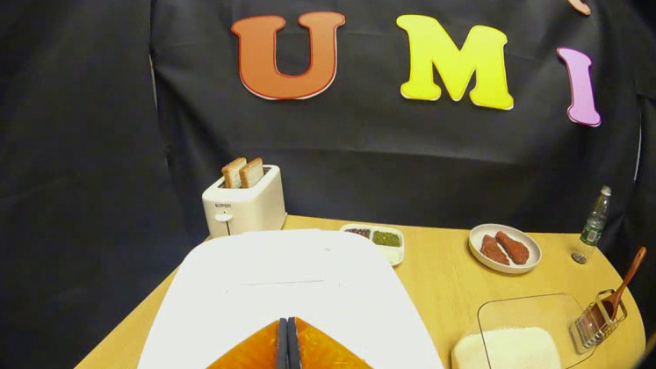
[request] Estimate the camera's range to pixel (371, 182). Report lengths in cm.
[reply] 75.0
[request] What's the camera's distance to pixel (242, 60), in cm?
[reply] 66.4
[request] what depth is pixel (460, 300) at
Report lengths in cm.
[reply] 40.9
